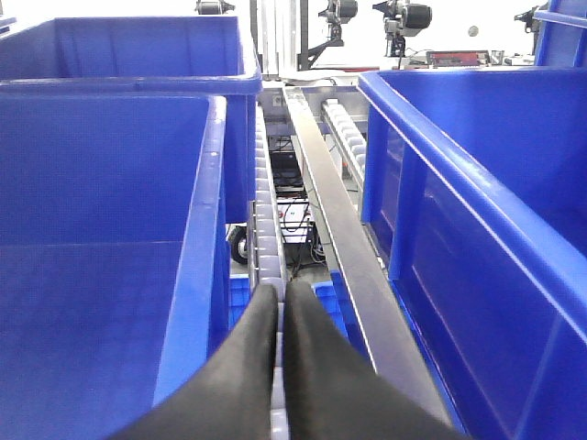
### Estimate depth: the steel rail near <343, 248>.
39.0 centimeters

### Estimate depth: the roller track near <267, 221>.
55.5 centimeters

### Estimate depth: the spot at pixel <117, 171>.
43.0 centimeters

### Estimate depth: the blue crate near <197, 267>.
19.6 centimeters

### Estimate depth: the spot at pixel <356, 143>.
79.0 centimeters

